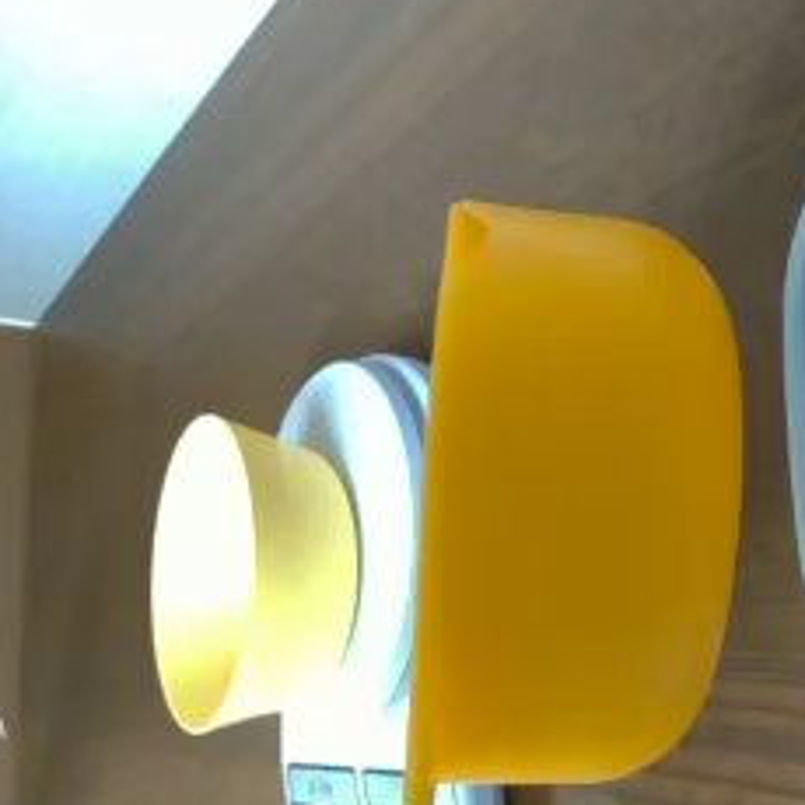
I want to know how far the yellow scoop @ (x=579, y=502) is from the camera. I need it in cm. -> Maybe 10.1 cm.
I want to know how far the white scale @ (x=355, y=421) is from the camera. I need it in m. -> Depth: 0.424 m.
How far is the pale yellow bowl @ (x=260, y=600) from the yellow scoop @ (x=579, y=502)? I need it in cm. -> 28.9 cm
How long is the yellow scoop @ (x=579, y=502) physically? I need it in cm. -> It's about 5.6 cm long.
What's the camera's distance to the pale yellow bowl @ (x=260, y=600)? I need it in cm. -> Estimated at 38.0 cm.
